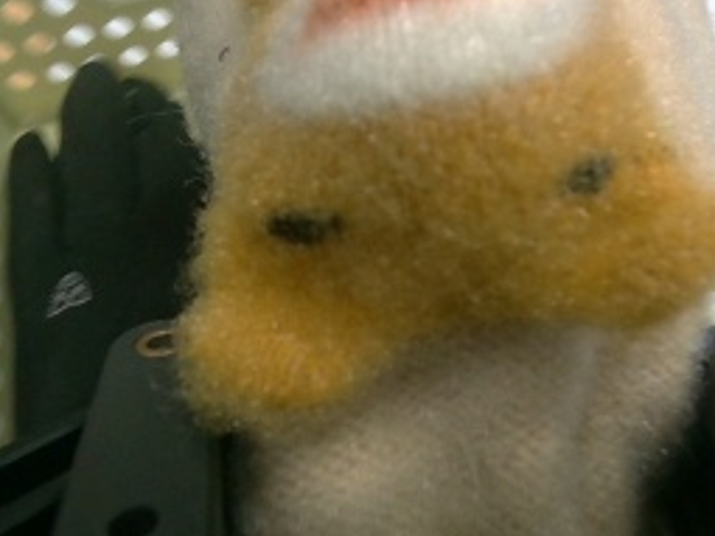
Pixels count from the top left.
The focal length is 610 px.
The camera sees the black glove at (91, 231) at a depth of 8.4 inches.
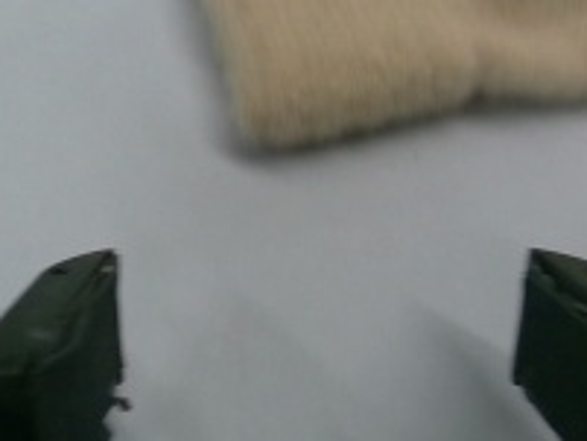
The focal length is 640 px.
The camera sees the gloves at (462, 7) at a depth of 5.7 inches.
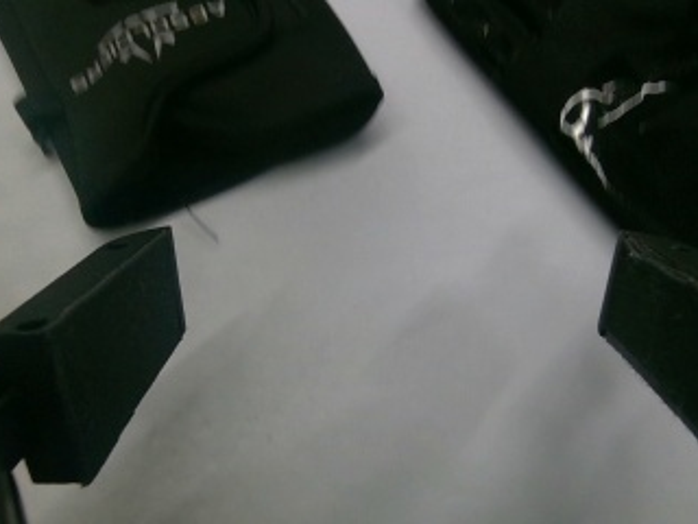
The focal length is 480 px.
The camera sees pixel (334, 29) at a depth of 5.6 inches.
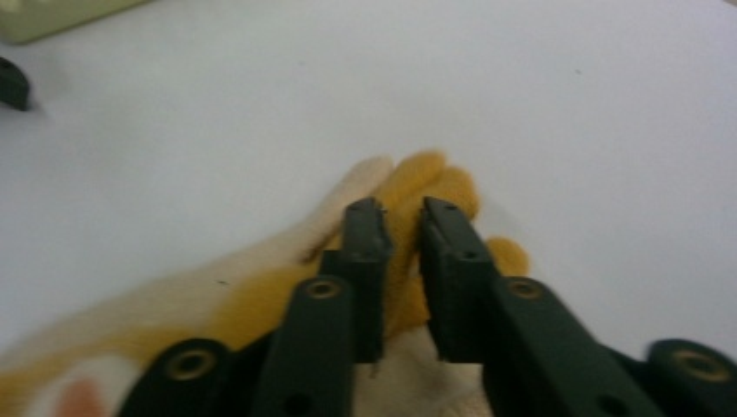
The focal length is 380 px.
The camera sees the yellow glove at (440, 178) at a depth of 6.2 inches.
